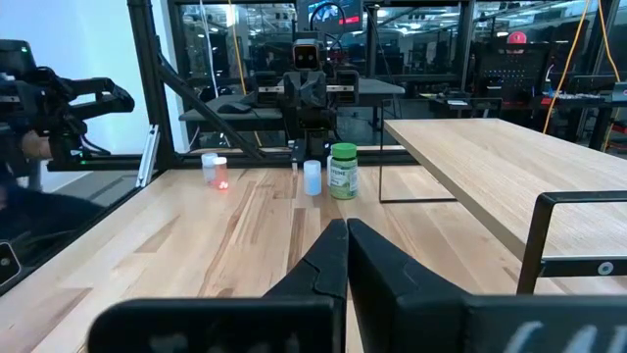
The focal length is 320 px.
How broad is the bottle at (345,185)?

About 1.8 inches across.

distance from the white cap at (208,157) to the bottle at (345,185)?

My estimate is 11.2 inches.

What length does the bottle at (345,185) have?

3.9 inches.

